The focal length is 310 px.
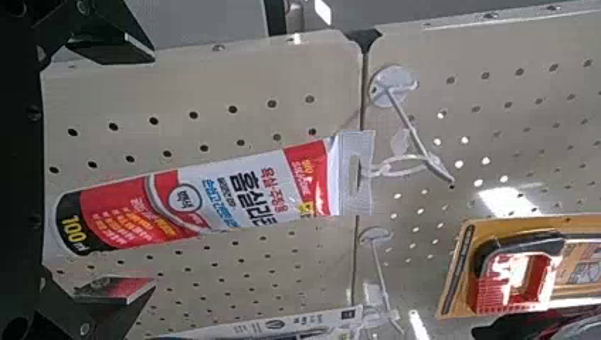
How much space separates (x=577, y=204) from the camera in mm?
368

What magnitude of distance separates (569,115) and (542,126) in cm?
2.4

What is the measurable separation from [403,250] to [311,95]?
9.17 inches

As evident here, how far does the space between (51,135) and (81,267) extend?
0.498 ft

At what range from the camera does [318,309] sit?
423mm

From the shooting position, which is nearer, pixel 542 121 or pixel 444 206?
pixel 542 121

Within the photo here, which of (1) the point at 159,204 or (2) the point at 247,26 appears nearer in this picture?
(1) the point at 159,204

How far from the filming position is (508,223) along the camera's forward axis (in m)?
0.25

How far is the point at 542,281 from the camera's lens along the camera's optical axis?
278 mm

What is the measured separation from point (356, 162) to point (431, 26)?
0.434 ft

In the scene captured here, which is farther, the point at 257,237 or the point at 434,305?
the point at 434,305

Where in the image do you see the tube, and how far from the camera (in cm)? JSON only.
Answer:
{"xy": [199, 207], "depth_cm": 14.8}

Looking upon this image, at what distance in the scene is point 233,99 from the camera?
0.732ft

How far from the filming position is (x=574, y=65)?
0.816ft

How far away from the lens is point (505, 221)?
25.2cm

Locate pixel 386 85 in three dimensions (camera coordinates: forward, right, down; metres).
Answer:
(0.232, 0.063, -0.067)

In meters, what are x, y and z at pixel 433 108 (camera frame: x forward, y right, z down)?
(0.253, 0.108, -0.054)

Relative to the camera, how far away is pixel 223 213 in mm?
152
